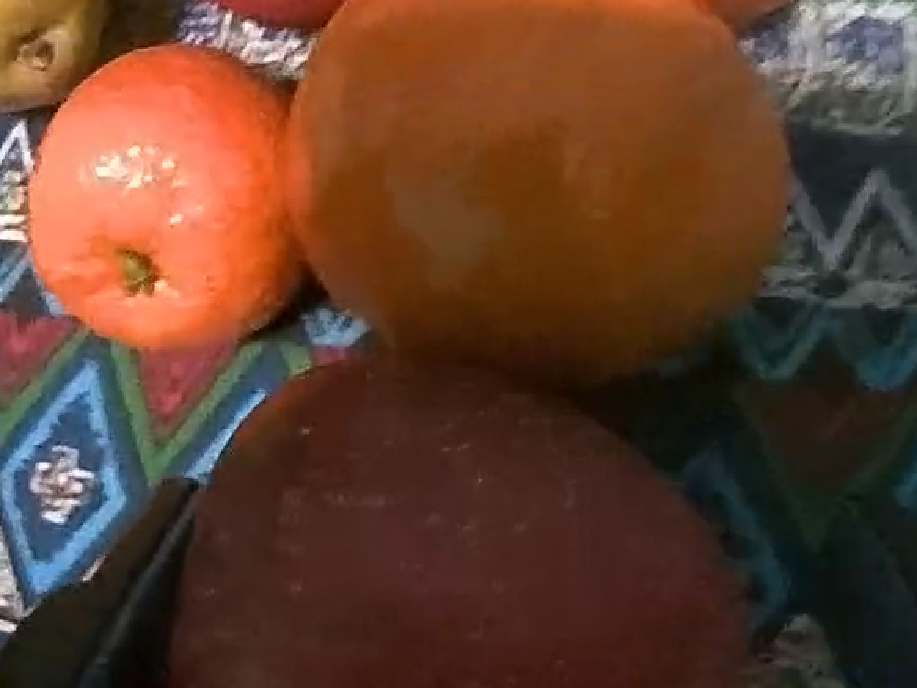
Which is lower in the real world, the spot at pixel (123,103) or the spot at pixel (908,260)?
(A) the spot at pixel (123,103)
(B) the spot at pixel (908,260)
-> B
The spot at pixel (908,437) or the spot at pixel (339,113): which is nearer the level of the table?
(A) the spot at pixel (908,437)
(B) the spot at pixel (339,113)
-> A
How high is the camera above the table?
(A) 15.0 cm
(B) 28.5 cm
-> A
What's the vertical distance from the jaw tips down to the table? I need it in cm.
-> 1.9 cm.
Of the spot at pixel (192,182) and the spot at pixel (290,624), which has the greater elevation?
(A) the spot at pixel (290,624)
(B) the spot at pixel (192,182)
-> A
